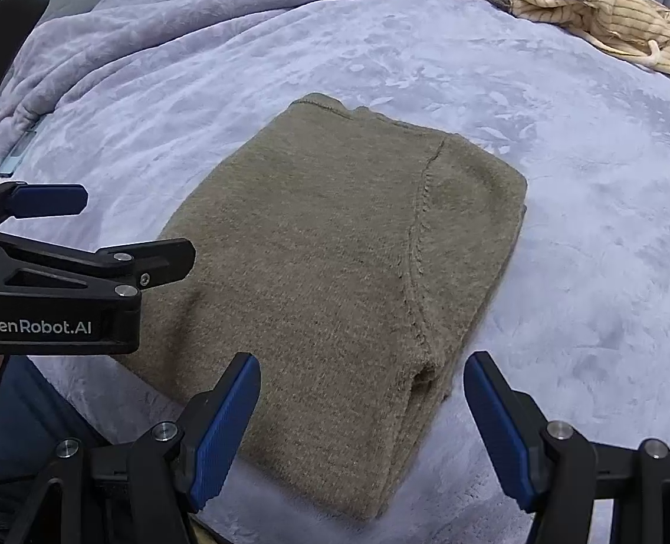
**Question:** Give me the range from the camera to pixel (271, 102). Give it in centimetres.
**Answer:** 38.1 cm, roughly.

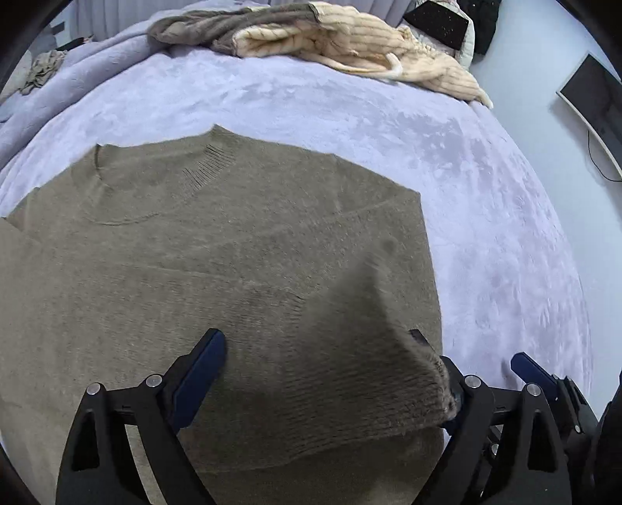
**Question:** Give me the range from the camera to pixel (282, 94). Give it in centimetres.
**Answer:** 21.4 cm, roughly.

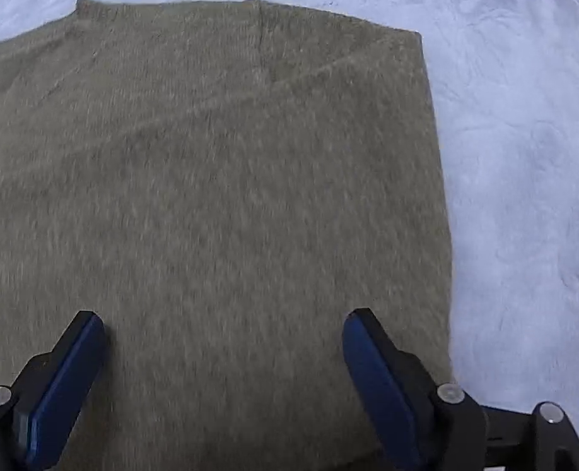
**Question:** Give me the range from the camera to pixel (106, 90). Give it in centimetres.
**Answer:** 15.5 cm, roughly.

